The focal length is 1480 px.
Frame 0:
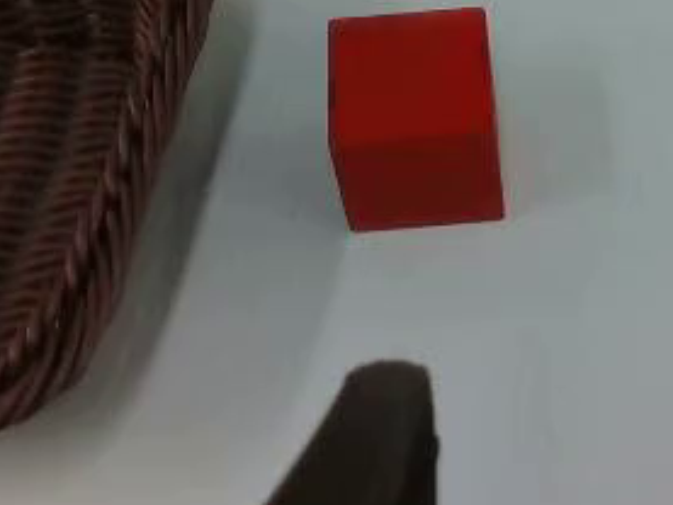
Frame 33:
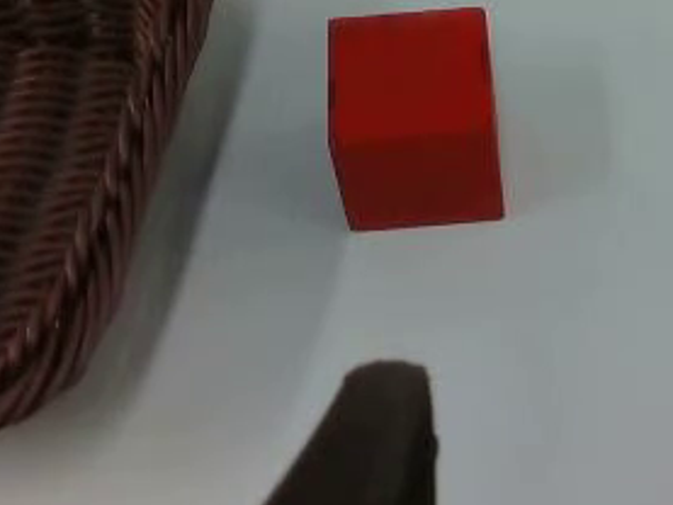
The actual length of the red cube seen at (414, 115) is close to 2.7 inches.
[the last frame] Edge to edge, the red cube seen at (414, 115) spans 1.9 inches.
